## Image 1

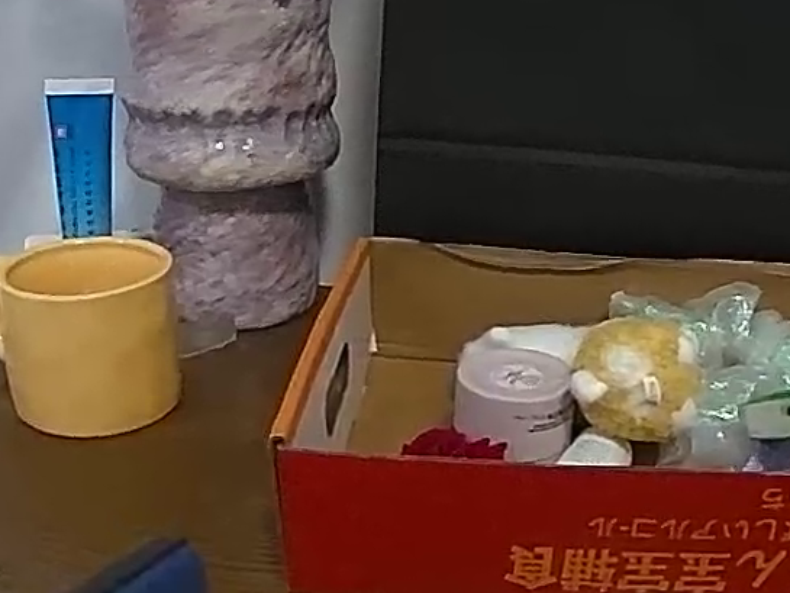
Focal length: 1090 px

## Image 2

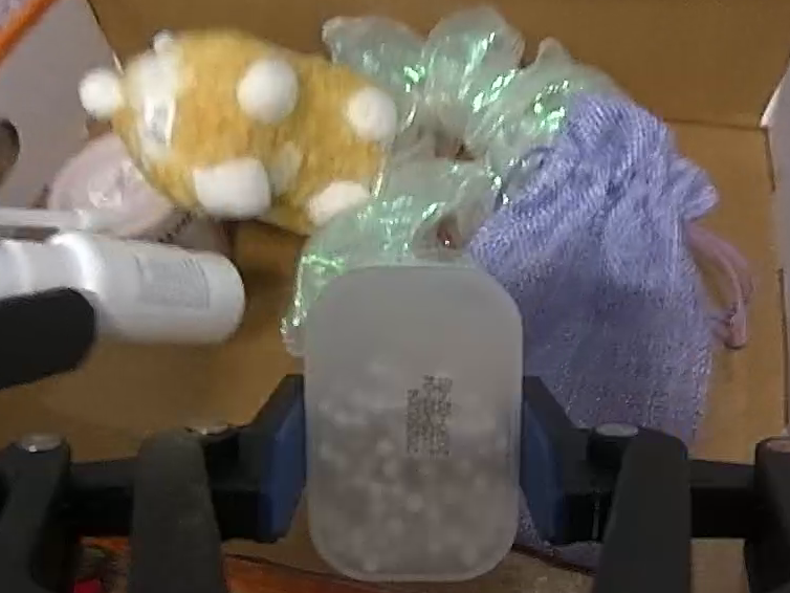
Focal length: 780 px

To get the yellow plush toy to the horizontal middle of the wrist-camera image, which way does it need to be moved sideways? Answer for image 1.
Left.
